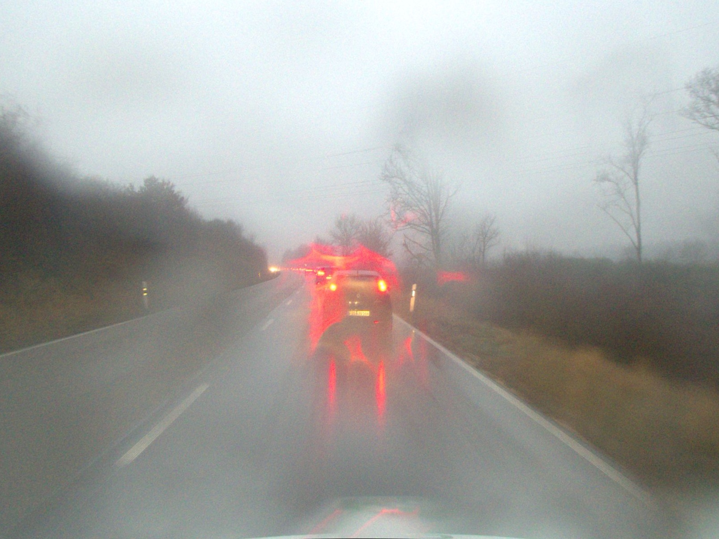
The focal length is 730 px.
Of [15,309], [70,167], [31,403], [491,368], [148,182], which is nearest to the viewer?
[31,403]

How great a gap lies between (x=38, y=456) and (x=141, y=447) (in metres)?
0.82

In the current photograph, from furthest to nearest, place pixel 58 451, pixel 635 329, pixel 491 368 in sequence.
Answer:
pixel 635 329, pixel 491 368, pixel 58 451

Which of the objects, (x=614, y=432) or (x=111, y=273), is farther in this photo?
(x=111, y=273)

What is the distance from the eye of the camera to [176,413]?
7626 millimetres

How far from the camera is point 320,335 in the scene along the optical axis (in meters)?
16.1

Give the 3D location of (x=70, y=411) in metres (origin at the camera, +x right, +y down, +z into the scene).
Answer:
(-3.03, 1.42, 7.62)

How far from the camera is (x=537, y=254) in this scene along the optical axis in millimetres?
24839

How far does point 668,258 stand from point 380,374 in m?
33.2

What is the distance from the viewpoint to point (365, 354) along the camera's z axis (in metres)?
16.1

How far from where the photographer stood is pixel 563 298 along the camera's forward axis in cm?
2110

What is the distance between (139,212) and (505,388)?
33.3m

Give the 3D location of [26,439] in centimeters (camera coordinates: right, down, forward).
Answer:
(-301, 147, 656)

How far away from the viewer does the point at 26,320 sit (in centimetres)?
1910

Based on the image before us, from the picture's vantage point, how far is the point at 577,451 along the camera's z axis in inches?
249

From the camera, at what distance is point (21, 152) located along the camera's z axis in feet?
76.5

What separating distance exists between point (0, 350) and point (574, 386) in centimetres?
997

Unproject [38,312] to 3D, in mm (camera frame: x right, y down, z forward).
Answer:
(-9130, 1170, 20643)

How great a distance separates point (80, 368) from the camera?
1103 centimetres

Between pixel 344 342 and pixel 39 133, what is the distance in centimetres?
1485

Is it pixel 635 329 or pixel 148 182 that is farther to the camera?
pixel 148 182

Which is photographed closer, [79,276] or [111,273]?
[79,276]

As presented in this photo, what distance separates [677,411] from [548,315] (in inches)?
509
